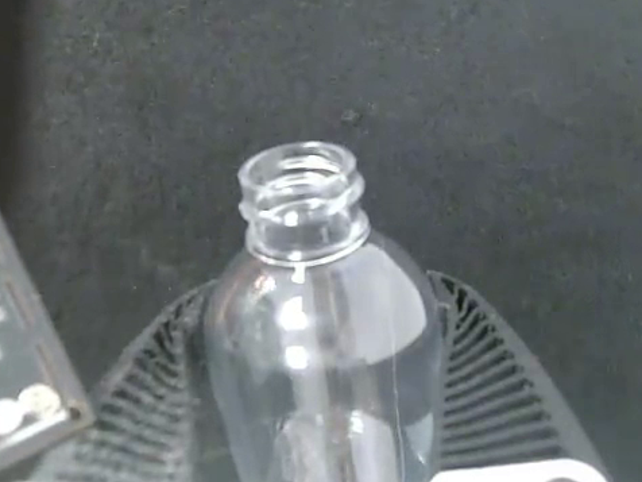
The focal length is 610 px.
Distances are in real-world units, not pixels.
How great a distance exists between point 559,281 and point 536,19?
4.17 inches

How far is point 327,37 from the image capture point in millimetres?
232

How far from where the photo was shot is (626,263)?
219mm

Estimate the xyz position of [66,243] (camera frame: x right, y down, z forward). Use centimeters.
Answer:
(-8.4, 0.1, 20.8)

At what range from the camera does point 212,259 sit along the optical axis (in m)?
0.209

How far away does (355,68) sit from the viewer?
0.753 feet

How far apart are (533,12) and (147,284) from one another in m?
0.181

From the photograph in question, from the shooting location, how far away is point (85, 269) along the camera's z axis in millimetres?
206

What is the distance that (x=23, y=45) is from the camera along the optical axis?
8.78 inches

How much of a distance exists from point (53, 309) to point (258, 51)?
115 millimetres

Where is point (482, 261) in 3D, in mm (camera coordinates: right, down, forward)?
(57, 7, 216)

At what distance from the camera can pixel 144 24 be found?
0.748ft

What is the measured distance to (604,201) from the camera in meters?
0.224

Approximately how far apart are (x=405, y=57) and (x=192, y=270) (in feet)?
0.371
